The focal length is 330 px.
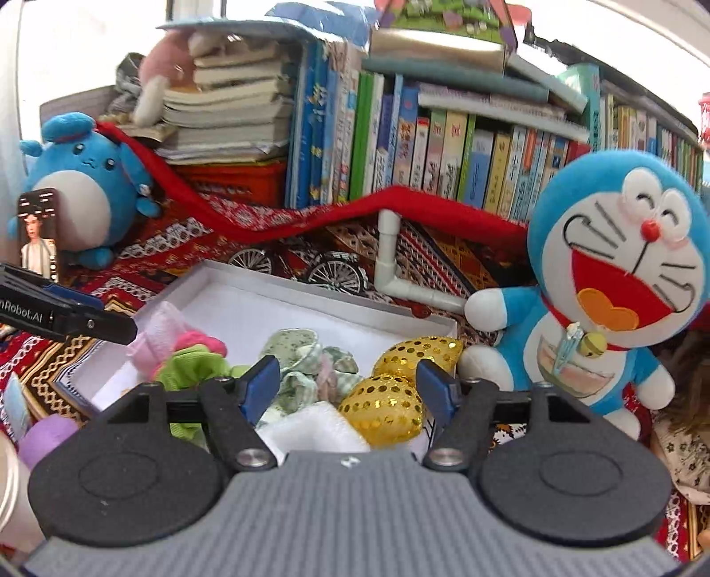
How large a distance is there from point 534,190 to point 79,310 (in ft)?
1.480

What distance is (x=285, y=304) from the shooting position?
1.223 ft

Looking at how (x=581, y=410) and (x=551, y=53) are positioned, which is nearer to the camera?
(x=581, y=410)

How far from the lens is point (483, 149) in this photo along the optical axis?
35.9 centimetres

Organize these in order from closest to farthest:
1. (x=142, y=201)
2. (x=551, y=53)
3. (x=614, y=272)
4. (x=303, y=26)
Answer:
(x=614, y=272) < (x=303, y=26) < (x=551, y=53) < (x=142, y=201)

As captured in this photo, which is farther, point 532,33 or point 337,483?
point 532,33

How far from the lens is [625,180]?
0.520 ft

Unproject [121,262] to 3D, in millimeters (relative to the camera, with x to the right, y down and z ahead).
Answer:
(-358, -30, 426)

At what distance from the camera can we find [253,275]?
36.8cm

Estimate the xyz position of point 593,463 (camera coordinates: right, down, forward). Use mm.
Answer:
(47, 35, 44)

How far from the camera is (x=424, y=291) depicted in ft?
1.296

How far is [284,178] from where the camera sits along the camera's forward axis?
41.1 centimetres

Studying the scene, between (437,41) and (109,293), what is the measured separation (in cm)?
53.0

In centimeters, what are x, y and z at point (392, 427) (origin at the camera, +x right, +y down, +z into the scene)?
(2.7, 9.4, 20.0)

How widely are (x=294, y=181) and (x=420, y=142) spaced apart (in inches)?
6.51

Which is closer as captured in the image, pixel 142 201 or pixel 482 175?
pixel 482 175

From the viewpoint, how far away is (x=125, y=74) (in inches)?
17.10

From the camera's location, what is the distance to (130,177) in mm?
387

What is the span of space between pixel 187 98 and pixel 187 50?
95 mm

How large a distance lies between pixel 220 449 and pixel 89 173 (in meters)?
0.479

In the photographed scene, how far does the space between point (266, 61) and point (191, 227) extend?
0.871 ft

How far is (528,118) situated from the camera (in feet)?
0.977

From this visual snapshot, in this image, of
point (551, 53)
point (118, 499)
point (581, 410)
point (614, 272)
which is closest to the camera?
point (118, 499)
